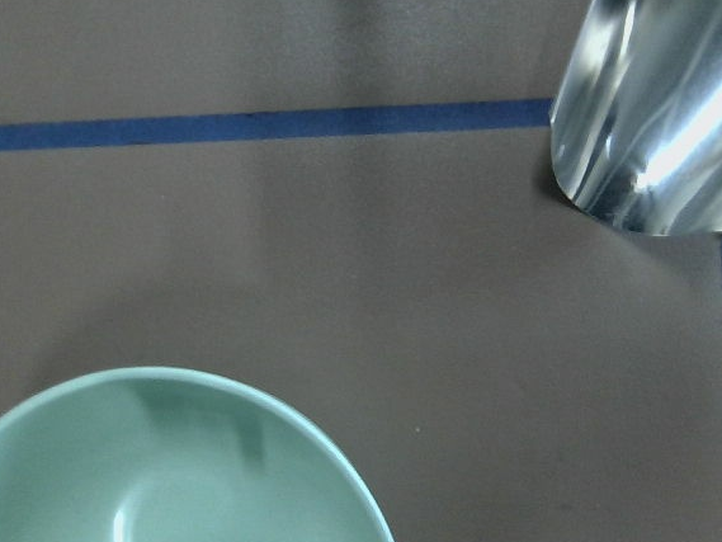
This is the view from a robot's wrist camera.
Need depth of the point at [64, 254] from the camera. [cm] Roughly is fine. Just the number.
22

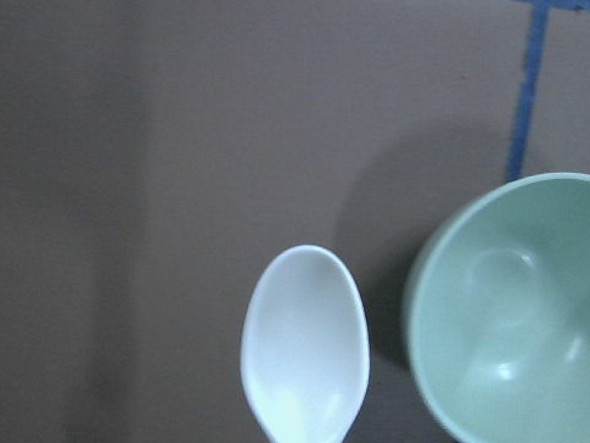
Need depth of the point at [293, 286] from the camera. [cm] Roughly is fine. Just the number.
17

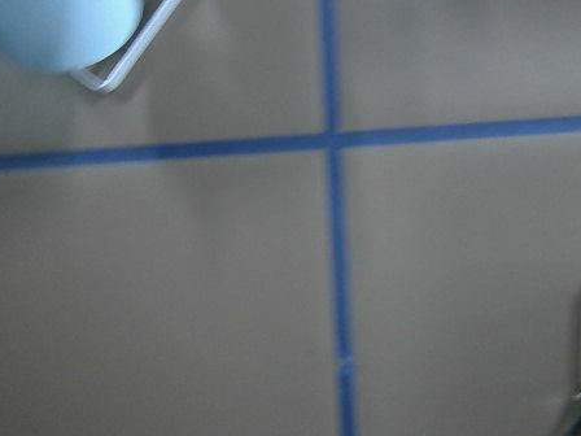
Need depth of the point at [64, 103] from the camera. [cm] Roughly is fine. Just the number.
37

